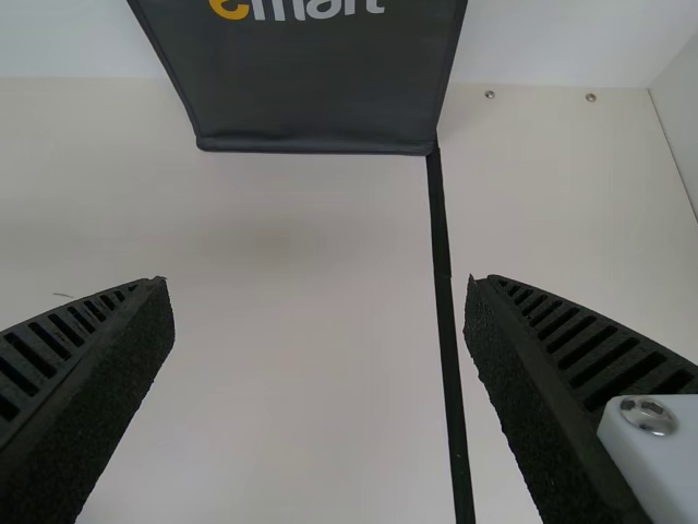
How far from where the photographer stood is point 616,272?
1.553ft

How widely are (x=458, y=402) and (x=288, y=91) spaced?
1.188 ft

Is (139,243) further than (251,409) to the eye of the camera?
Yes

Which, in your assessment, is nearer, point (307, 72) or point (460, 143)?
point (307, 72)

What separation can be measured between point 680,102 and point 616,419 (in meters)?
0.641

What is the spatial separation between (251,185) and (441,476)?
374 mm

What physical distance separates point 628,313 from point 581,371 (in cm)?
45.7

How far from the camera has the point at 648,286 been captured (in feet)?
1.529

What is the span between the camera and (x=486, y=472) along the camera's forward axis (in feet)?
1.274

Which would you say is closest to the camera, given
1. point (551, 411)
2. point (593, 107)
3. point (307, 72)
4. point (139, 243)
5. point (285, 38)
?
point (551, 411)

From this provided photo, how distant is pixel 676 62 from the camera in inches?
21.24

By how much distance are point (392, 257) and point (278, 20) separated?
0.256 m

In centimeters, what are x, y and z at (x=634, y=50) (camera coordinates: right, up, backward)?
(36.2, 26.8, -53.9)

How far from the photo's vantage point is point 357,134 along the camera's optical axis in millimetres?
519

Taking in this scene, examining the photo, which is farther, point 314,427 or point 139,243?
point 139,243

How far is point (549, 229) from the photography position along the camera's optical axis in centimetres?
49.5

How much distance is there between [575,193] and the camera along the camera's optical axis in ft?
1.692

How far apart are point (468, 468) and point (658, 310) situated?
26.9 cm

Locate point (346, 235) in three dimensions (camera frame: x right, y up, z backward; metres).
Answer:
(-0.004, 0.030, -0.489)

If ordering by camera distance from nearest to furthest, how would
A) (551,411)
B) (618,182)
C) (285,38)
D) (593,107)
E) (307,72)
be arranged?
(551,411)
(285,38)
(307,72)
(618,182)
(593,107)

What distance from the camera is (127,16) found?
0.508 m

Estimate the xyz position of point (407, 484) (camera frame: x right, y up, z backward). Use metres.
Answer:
(0.052, -0.201, -0.384)

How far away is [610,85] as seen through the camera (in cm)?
58.8
